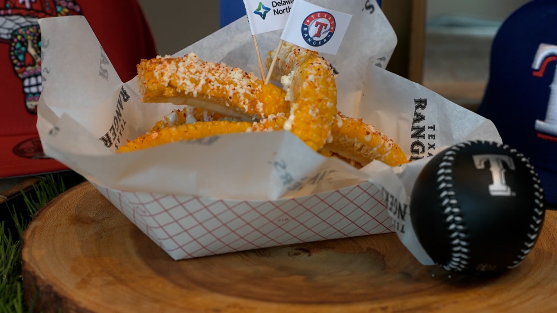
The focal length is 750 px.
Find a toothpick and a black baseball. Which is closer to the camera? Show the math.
Toothpick: pixel (274, 62), depth ≈ 50.4 cm
Black baseball: pixel (478, 207), depth ≈ 37.6 cm
Comparison: 37.6 < 50.4
Closer: black baseball
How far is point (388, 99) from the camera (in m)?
0.544
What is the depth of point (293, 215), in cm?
42.6
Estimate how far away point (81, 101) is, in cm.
48.1
